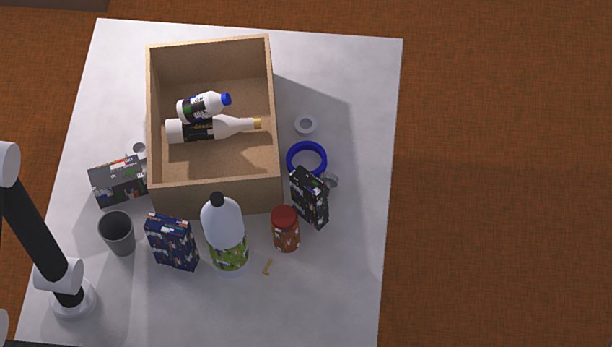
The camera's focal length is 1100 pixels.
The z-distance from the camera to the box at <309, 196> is 2.48 meters.
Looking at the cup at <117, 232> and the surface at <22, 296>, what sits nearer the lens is the cup at <117, 232>.
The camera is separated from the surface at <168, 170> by 2.69 meters.
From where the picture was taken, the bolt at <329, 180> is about 2.62 meters away.
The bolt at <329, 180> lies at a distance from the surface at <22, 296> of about 1.20 meters.
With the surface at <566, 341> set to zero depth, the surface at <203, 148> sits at -0.46 meters.
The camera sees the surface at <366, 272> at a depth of 2.53 meters.
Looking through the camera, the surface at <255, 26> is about 3.78 meters away.
